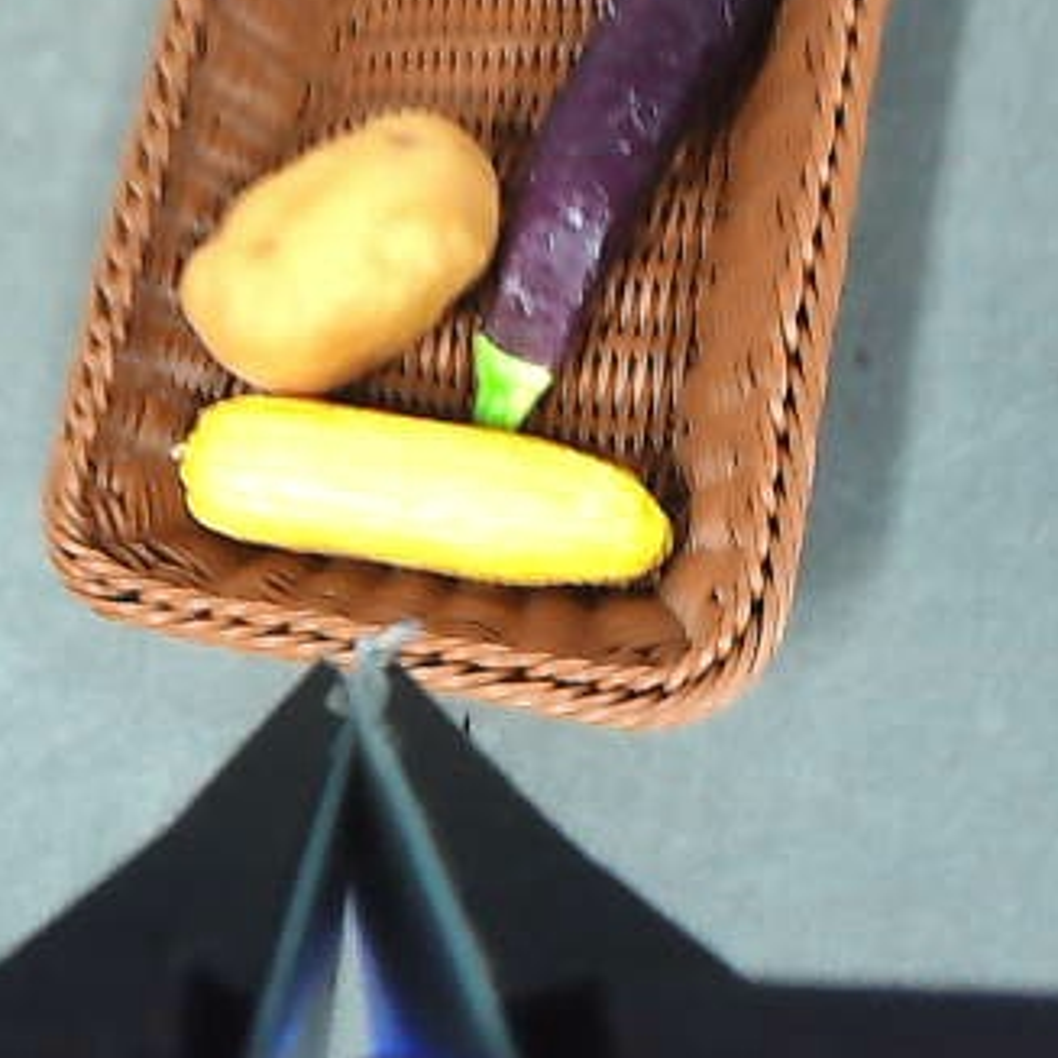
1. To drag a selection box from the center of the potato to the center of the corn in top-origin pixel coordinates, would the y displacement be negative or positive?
Positive.
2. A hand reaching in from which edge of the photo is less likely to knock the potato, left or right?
Right.
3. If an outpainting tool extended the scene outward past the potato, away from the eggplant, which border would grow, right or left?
Left.
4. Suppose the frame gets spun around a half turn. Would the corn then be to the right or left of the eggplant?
Right.
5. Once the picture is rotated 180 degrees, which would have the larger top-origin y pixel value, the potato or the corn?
The potato.
